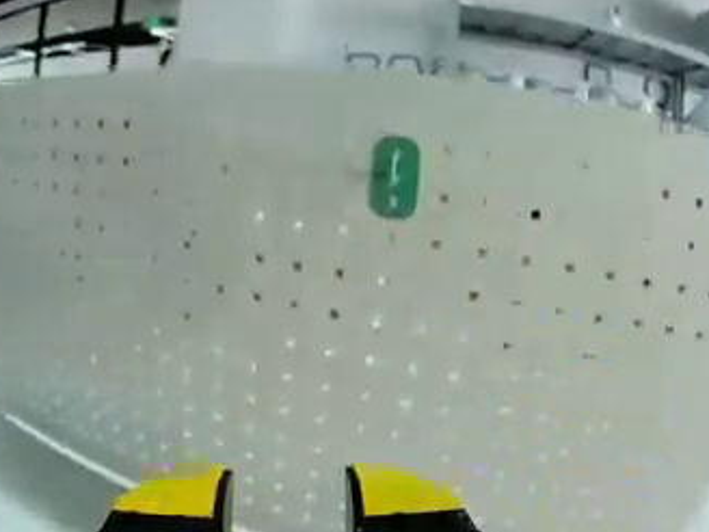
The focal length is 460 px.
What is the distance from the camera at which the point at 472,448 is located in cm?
27.7

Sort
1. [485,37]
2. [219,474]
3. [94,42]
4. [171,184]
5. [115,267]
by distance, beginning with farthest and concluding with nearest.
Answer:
1. [94,42]
2. [485,37]
3. [115,267]
4. [171,184]
5. [219,474]

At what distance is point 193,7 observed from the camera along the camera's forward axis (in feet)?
7.86

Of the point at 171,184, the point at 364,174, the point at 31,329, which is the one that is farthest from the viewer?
the point at 31,329

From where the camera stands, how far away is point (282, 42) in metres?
2.40

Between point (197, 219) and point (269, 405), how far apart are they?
135mm

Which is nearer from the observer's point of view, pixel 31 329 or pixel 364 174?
pixel 364 174

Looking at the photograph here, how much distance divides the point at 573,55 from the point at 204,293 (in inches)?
106.94

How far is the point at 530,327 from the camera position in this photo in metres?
0.25

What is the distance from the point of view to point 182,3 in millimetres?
2398

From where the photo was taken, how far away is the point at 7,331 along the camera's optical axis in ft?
1.17

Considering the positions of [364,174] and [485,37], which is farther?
[485,37]

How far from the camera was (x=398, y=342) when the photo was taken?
0.27 m

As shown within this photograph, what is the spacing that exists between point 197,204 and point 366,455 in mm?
201

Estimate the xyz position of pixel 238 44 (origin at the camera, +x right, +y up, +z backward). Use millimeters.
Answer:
(-648, 1310, -2412)

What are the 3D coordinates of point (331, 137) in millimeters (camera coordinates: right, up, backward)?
(-12, 71, -246)

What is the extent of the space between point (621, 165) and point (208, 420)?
32.2cm

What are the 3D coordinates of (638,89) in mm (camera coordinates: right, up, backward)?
(1778, 1033, -2260)

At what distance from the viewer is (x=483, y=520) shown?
0.953 feet

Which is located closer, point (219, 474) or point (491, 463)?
point (219, 474)

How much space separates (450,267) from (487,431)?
0.11 m

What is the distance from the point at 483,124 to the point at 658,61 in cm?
265.1

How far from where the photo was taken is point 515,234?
0.24 m
